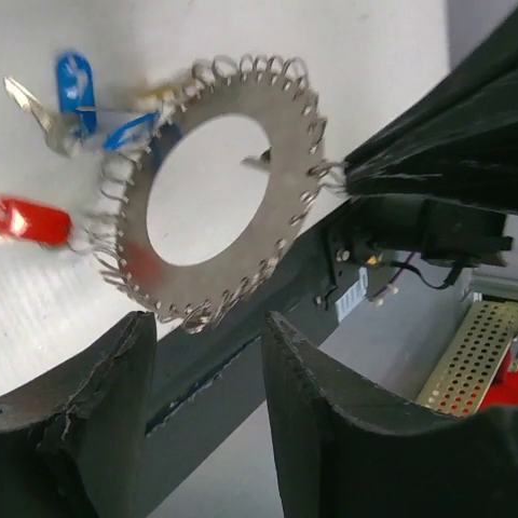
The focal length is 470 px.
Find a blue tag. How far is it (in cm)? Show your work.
Position in the image: (72, 67)
Edges: (59, 94), (93, 90)
Size in the image = √((93 - 59)² + (94 - 90)²) = 34 px
Physical size ≈ 2.1 cm
Distance = focal length × physical size / size in the image = 470 × 2.1 / 34 = 29.0 cm
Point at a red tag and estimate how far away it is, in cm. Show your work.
Position in the image: (25, 220)
Edges: (25, 240), (33, 202)
Size in the image = √((33 - 25)² + (240 - 202)²) = 39 px
Physical size ≈ 2.3 cm
Distance = focal length × physical size / size in the image = 470 × 2.3 / 39 = 27.7 cm
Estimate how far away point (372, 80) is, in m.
0.509
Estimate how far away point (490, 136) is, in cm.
14.9
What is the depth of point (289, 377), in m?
0.099
